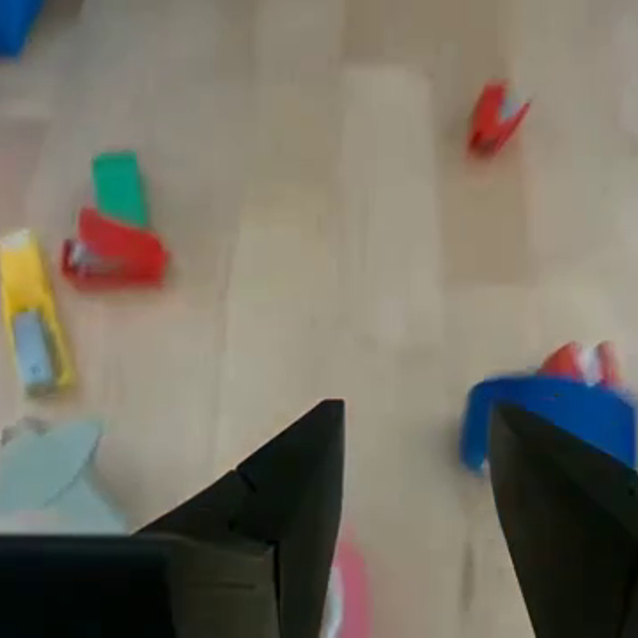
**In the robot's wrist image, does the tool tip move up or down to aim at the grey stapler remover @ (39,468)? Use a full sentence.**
In the gripper's camera frame, the direction toward the grey stapler remover @ (39,468) is down.

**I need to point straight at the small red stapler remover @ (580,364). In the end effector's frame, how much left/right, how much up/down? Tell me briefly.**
It's 8.3 centimeters to the right and 4.4 centimeters down.

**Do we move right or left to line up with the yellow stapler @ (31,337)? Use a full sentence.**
The side of the gripper that the yellow stapler @ (31,337) is on is the left.

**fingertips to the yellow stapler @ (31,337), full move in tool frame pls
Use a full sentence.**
Move 13.8 centimeters to the left, 2.4 centimeters down and 10.8 centimeters forward.

